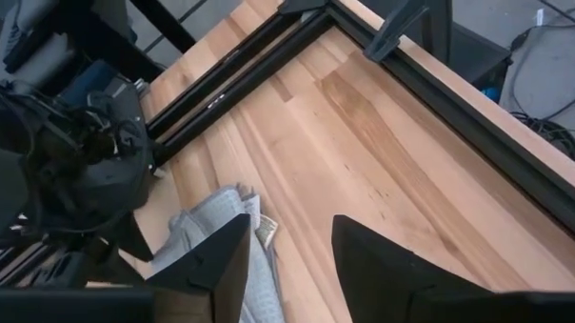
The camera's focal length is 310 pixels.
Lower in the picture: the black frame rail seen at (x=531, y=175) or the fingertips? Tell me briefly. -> In the picture, the fingertips appear lower than the black frame rail seen at (x=531, y=175).
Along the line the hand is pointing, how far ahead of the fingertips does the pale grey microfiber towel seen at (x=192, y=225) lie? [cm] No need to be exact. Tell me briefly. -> Around 21 centimetres to go.
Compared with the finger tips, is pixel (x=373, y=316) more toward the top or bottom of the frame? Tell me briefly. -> Pixel (x=373, y=316) is nearer the bottom of the frame than the finger tips.
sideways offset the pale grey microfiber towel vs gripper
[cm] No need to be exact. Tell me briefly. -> I'd say 9 centimetres left.
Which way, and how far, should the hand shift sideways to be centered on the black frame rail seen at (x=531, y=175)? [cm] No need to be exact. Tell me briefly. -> My estimate is 19 centimetres right.
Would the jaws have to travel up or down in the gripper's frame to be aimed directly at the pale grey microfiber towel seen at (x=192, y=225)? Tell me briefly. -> The gripper should go down.
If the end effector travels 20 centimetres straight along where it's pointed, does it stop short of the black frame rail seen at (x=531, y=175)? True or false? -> False
